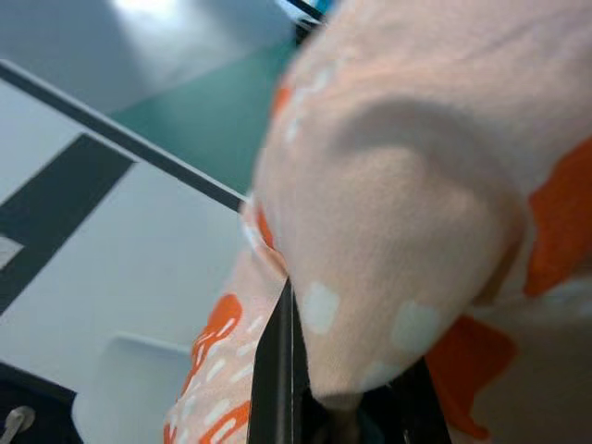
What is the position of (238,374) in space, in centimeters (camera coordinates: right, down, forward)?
(-2.0, 5.4, 13.0)

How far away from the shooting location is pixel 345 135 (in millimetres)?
60

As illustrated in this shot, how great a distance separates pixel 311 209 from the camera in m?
0.06

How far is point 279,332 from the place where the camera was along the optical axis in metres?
0.07

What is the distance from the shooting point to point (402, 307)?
57 millimetres

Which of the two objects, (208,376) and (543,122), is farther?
(208,376)

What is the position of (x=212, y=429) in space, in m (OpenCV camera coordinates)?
(-0.026, 0.067, 0.118)

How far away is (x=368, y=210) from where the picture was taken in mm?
57

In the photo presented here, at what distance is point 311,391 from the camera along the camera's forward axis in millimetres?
62

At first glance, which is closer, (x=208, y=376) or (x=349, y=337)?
(x=349, y=337)

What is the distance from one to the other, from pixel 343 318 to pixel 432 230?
1.9 centimetres

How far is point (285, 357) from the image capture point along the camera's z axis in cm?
6.4

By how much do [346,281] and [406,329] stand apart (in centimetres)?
1.2

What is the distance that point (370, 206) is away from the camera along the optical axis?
0.06m

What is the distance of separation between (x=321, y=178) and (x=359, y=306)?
2.1 centimetres

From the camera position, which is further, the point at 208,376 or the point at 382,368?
the point at 208,376

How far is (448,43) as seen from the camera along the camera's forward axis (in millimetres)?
66

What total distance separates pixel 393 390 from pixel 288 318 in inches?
0.84

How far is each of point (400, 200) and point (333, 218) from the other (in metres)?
0.01

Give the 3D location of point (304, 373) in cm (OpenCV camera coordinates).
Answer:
(0.1, 2.6, 6.2)
